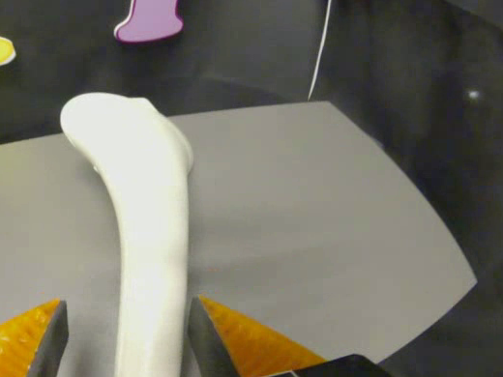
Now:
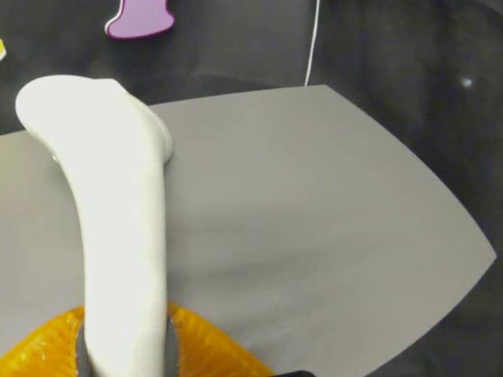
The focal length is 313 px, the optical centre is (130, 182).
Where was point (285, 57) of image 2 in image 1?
[291, 65]
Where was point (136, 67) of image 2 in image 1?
[143, 70]
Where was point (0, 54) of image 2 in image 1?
[10, 55]
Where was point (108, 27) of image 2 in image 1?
[117, 31]
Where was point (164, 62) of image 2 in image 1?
[171, 66]
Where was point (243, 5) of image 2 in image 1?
[252, 12]
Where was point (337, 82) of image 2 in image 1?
[340, 95]
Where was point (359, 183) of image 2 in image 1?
[349, 202]
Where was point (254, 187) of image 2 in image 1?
[249, 203]
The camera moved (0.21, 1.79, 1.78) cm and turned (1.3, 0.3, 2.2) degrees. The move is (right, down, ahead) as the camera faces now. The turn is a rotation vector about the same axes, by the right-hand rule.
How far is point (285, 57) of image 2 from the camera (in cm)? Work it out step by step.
In image 1: (291, 65)
Lens distortion: too large to triangulate
Depth by eye ≈ 62.8 cm
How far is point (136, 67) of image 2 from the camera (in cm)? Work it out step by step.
In image 1: (143, 70)
Lens distortion: too large to triangulate
Depth by eye ≈ 62.6 cm
